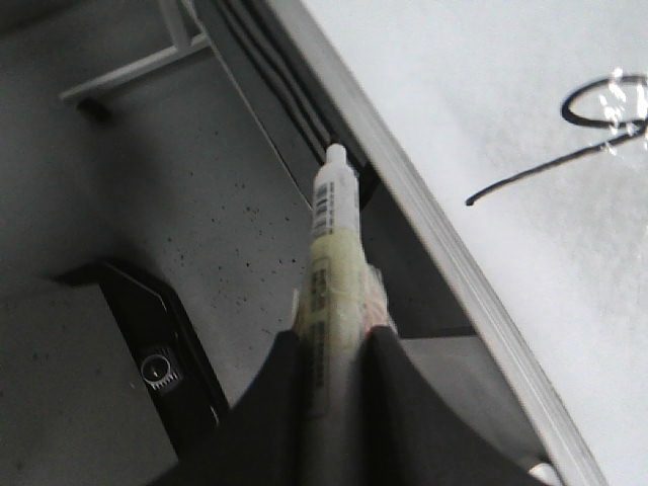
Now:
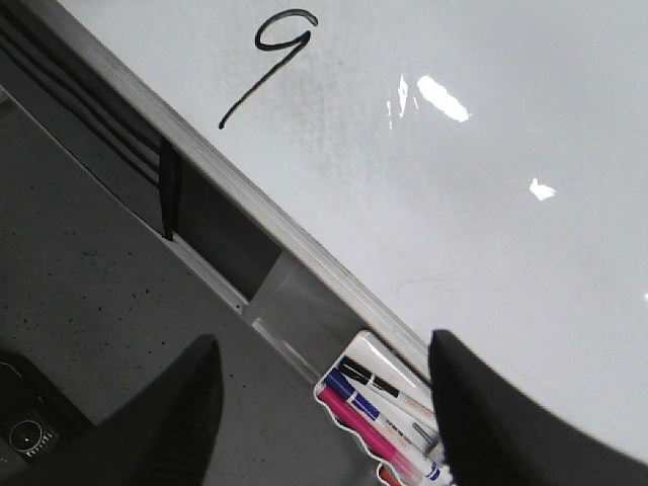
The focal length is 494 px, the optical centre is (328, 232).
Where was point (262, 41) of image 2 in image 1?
[574, 109]
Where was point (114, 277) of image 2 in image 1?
[267, 238]
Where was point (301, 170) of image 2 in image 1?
[568, 297]
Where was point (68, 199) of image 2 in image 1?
[245, 151]
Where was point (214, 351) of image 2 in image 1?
on the gripper
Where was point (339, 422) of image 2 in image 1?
out of view
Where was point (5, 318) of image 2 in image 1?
[166, 249]
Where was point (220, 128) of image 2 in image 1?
[467, 204]
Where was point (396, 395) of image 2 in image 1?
out of view
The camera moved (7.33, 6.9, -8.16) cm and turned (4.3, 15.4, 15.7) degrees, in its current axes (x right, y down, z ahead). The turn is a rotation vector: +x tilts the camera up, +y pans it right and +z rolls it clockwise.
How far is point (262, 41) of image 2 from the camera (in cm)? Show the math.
Match in image 1: (574, 109)
Lens distortion: small
Without the rotation = (574, 109) rotated by (-4.3, -15.4, -15.7) degrees = (391, 117)
Parallax in x = 391 - 262 = 129 px
Pixels from centre = 391 - 328 = 63 px
Depth = (focal length * move right - pixels from centre * move ahead) / parallax = (494 * 7.33 - 63 * (-8.16)) / 129 = (3621.02 - (-514.08)) / 129 = 4135.1 / 129 = 32.1 cm
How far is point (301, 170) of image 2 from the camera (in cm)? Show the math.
Match in image 1: (568, 297)
Lens distortion: small
Without the rotation = (568, 297) rotated by (-4.3, -15.4, -15.7) degrees = (435, 282)
Parallax in x = 435 - 301 = 134 px
Pixels from centre = 435 - 328 = 107 px
Depth = (focal length * move right - pixels from centre * move ahead) / parallax = (494 * 7.33 - 107 * (-8.16)) / 134 = (3621.02 - (-873.12)) / 134 = 4494.14 / 134 = 33.5 cm
